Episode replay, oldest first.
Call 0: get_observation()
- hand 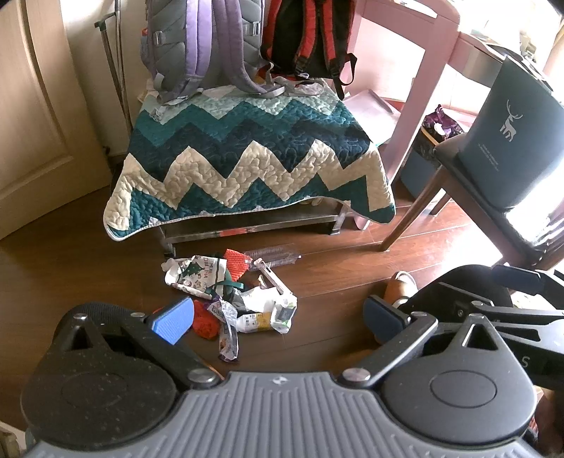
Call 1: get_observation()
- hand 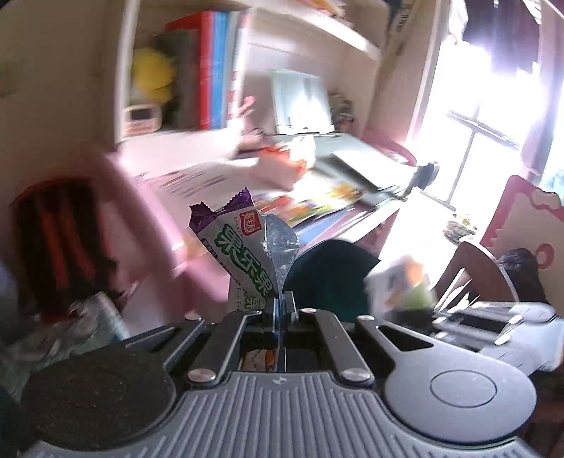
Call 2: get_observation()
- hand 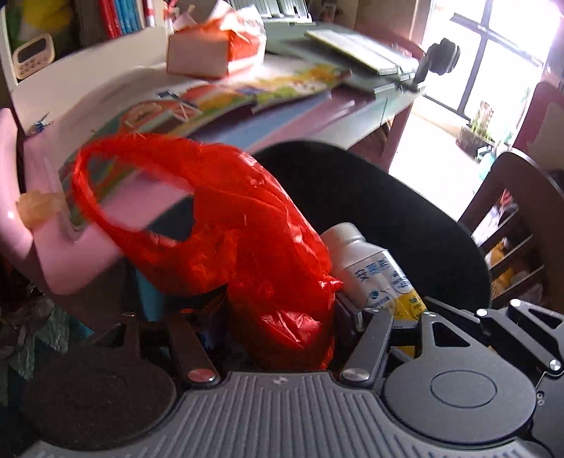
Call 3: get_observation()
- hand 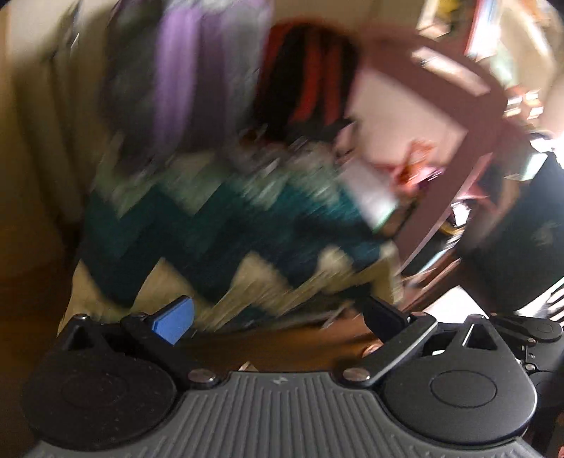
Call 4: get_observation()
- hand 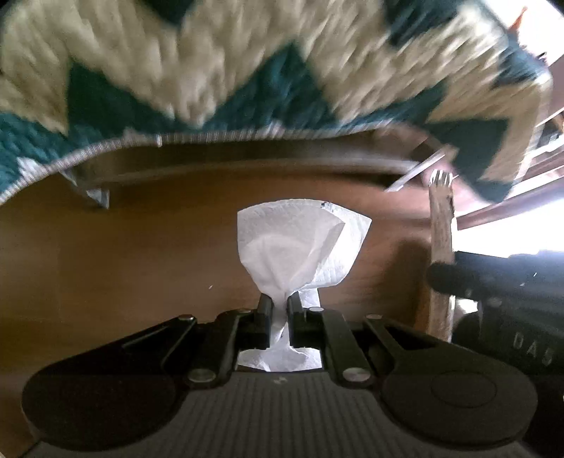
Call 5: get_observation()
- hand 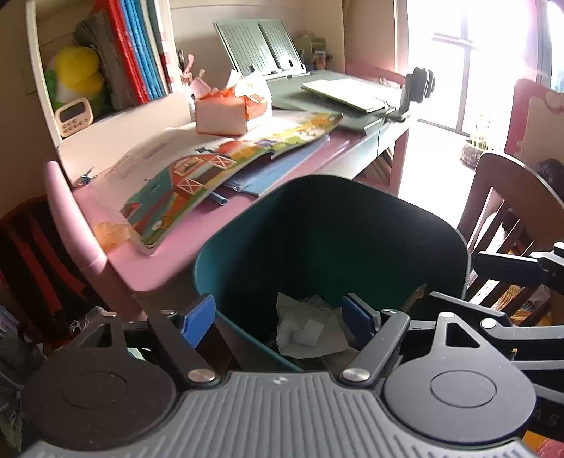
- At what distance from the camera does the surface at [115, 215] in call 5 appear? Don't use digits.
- thirty centimetres
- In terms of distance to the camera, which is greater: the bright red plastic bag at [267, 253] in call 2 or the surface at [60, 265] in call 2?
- the surface at [60, 265] in call 2
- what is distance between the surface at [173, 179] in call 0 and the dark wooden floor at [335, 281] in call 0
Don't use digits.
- fifty-seven centimetres
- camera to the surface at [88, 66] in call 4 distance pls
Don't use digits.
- thirteen centimetres
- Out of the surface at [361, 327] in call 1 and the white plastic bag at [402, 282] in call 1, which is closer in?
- the surface at [361, 327] in call 1
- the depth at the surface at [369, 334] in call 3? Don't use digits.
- eighty centimetres
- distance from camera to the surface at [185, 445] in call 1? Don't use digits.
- four centimetres
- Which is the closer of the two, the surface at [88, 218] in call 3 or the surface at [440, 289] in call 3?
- the surface at [88, 218] in call 3
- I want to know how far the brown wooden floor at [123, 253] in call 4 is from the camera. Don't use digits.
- forty-one centimetres
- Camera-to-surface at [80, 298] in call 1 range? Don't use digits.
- fifty-seven centimetres
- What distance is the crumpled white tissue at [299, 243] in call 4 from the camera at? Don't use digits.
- fifteen centimetres
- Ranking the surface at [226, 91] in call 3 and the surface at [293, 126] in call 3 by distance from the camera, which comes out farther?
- the surface at [293, 126] in call 3
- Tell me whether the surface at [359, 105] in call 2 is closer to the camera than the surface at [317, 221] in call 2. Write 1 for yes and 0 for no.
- 0
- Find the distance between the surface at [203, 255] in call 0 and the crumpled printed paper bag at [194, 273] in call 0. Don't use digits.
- seven centimetres
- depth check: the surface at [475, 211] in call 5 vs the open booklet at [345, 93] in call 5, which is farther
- the open booklet at [345, 93] in call 5
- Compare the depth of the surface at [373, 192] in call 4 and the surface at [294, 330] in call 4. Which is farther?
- the surface at [373, 192] in call 4
